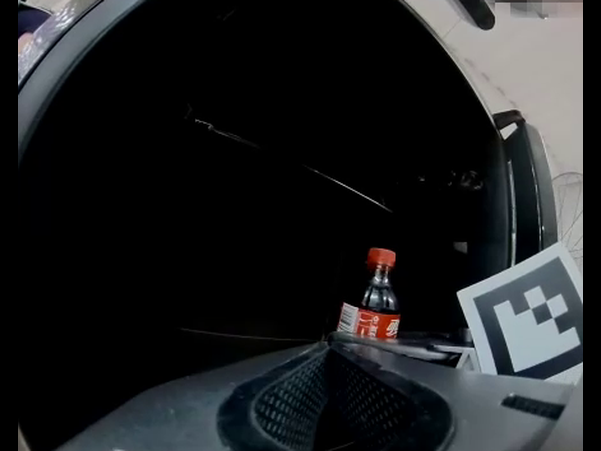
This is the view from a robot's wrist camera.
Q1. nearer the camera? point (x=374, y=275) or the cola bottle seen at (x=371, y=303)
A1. the cola bottle seen at (x=371, y=303)

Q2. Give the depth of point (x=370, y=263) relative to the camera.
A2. approx. 194 mm

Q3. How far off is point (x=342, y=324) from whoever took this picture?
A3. approx. 169 mm

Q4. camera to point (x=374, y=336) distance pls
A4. approx. 149 mm

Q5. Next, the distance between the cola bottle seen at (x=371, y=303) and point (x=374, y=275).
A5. approx. 36 mm

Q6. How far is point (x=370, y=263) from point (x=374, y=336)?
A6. approx. 77 mm

